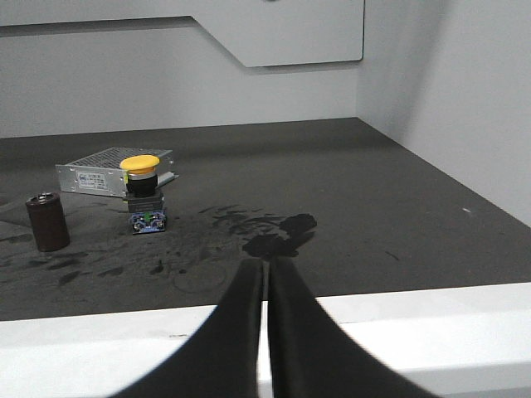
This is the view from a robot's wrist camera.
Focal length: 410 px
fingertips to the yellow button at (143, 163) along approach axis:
11.5 inches
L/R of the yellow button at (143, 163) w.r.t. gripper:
left
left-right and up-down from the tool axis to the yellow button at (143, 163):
left 4.7 inches / down 2.2 inches
